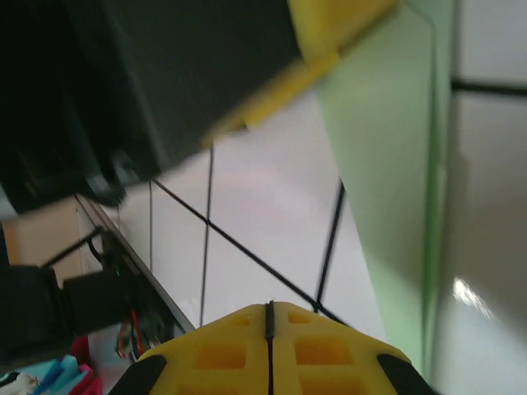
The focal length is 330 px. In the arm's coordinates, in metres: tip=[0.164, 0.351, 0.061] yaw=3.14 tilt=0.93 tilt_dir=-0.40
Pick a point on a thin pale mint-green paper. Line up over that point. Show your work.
Thin pale mint-green paper: pixel (383, 99)
Spot straight below the gripper: (374, 275)
Error right in the picture ≈ 0.003 m
Error up in the picture ≈ 0.065 m
Picture right, in the arm's axes = (cos(yaw), sin(yaw)) = (cos(3.14), sin(3.14)) = (-1.000, 0.002)
Picture up, in the arm's axes = (-sin(yaw), cos(yaw)) = (-0.002, -1.000)
Move = error right · picture right + error up · picture up = 0.003 · (-1.000, 0.002) + 0.065 · (-0.002, -1.000) = (-0.003, -0.065) m
Goal = tip + move = (0.164, 0.351) + (-0.003, -0.065) = (0.161, 0.286) m
Length of the move = √((-0.003)² + (-0.065)²) = 0.065 m
Lined up to begin with (within 0.02 m)? 0.065 ≥ 0.02, so no
